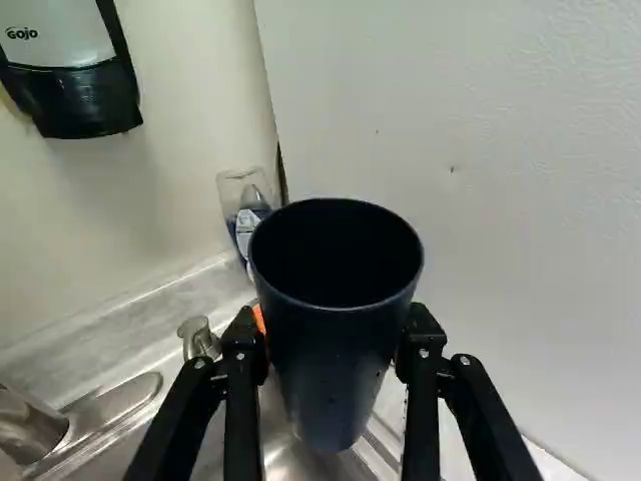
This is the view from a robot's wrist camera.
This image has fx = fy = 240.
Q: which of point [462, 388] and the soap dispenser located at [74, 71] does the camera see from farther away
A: the soap dispenser located at [74, 71]
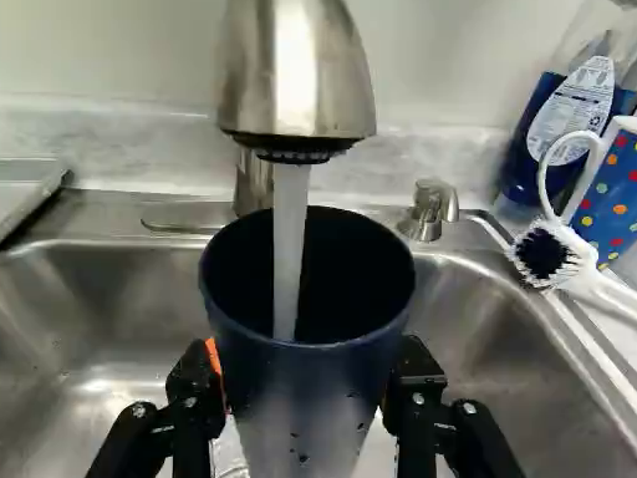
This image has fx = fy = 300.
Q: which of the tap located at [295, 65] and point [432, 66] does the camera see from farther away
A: point [432, 66]
